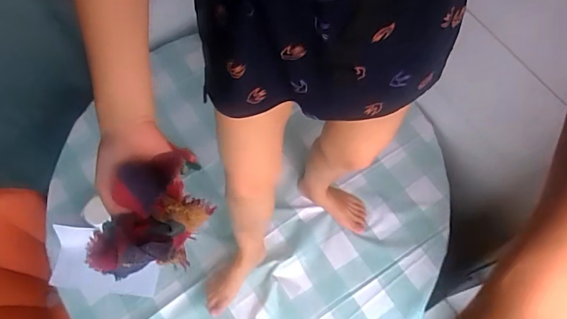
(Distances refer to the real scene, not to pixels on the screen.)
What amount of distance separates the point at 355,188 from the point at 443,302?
380 millimetres

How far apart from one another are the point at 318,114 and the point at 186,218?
1.057ft

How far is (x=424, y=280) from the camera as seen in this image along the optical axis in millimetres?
1132

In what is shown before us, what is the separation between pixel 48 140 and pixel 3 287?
102.6cm

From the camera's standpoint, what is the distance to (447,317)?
115.7 centimetres

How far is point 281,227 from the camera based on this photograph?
3.932ft

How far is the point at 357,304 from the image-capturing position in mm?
1121

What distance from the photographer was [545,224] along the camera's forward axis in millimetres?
235

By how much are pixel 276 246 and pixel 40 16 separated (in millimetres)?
1837

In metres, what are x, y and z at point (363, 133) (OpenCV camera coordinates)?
(0.139, -0.045, 0.769)

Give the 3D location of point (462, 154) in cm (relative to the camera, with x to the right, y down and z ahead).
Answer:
(48.6, -1.3, 119.9)

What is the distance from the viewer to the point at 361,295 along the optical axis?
3.701 ft

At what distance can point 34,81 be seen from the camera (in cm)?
214.9

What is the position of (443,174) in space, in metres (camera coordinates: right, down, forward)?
(0.445, 0.043, 1.225)

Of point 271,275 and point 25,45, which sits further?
point 25,45

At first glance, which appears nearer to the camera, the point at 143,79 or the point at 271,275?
the point at 143,79

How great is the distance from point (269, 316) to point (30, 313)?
31.83 inches

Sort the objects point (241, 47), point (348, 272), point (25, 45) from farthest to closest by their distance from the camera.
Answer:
point (25, 45) > point (348, 272) > point (241, 47)

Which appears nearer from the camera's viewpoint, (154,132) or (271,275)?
(154,132)

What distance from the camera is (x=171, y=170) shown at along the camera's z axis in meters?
0.402

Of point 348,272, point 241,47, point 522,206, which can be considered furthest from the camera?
point 348,272

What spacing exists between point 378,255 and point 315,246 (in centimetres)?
16.7

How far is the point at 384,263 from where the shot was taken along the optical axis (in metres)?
1.155
